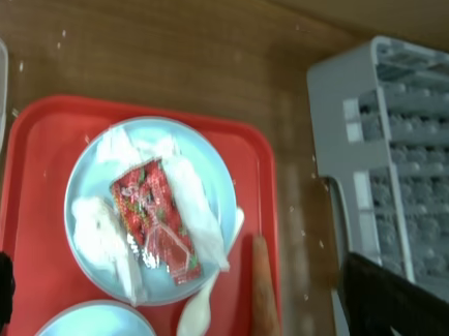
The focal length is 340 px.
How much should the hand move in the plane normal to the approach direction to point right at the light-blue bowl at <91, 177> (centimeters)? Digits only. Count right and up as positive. (-8.4, -9.4)
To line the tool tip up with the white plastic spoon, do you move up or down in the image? down
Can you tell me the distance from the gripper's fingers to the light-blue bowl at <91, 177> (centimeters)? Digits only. 24.6
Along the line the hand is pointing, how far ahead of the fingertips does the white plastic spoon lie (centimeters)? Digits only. 16.4
